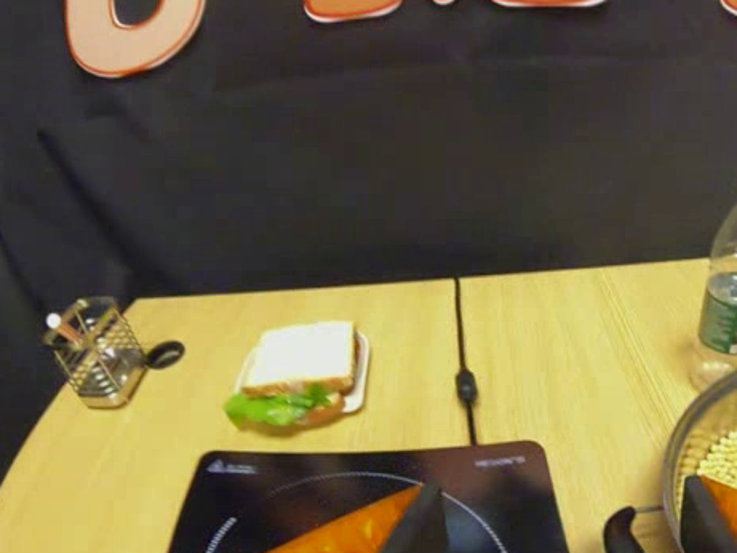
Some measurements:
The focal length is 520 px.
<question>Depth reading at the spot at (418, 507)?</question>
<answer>134mm.</answer>
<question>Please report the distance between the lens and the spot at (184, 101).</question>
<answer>569mm.</answer>
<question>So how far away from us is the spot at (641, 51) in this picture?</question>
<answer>436mm.</answer>
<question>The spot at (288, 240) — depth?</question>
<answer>668mm.</answer>
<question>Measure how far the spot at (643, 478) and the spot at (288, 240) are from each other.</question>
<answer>520mm.</answer>
